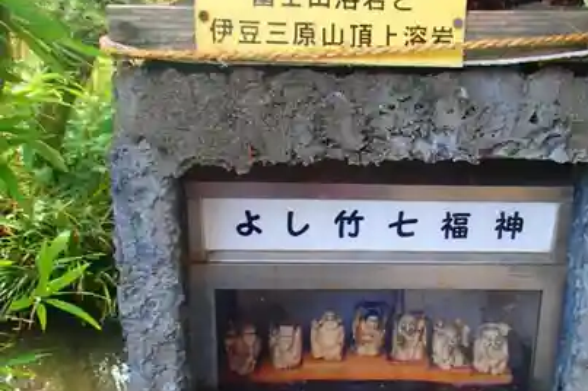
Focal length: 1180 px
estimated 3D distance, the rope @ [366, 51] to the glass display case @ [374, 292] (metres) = 0.27
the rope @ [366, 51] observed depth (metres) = 1.11
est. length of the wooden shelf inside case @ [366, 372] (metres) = 0.31
